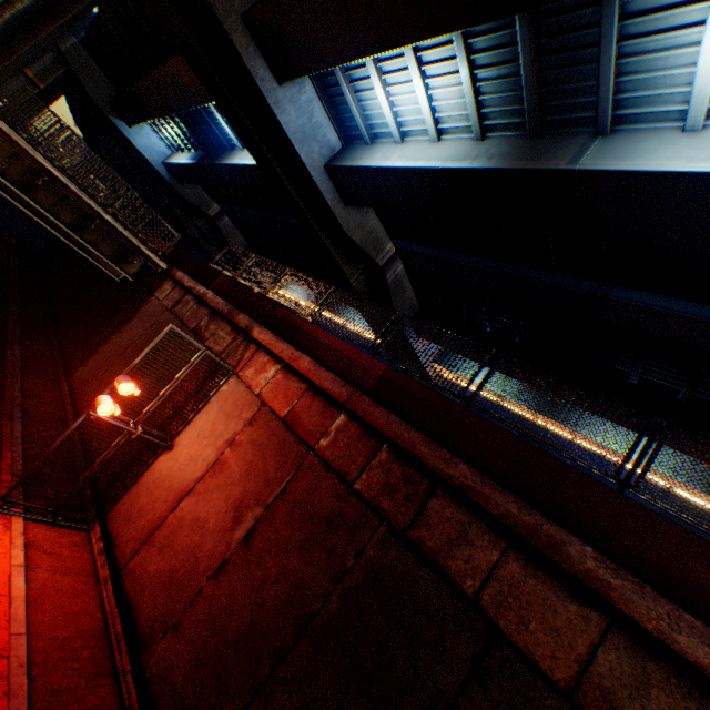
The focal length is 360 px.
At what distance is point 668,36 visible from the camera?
697 cm

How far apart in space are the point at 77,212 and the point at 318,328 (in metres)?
12.9

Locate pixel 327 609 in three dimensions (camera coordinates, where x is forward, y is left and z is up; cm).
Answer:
(532, 41, -381)

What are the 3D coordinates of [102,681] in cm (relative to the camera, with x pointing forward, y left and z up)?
(576, 409, -530)

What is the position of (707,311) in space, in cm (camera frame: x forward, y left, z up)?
(1272, -1262, 157)

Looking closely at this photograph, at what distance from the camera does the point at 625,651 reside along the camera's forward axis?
3.75 metres

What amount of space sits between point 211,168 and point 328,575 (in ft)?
92.3

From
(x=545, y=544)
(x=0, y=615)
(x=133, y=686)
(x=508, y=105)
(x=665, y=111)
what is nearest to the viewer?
(x=545, y=544)

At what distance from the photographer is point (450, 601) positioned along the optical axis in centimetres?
470

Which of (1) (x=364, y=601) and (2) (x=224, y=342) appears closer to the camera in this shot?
(1) (x=364, y=601)

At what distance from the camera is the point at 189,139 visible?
2820 centimetres

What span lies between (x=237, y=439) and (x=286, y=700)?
15.2 feet

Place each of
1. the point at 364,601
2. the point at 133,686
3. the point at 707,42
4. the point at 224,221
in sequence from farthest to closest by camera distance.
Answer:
the point at 224,221
the point at 707,42
the point at 133,686
the point at 364,601

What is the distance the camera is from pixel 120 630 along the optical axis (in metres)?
6.58

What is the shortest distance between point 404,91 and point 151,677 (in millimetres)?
16397

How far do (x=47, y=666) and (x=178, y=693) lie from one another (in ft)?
6.54

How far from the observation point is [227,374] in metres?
9.46

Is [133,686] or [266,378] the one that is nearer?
[133,686]

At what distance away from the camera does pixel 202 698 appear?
5434mm

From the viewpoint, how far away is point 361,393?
7.00 m

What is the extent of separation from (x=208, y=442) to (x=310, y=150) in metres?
12.7

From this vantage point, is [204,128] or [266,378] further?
[204,128]

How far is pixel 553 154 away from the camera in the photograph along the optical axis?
9.34 m
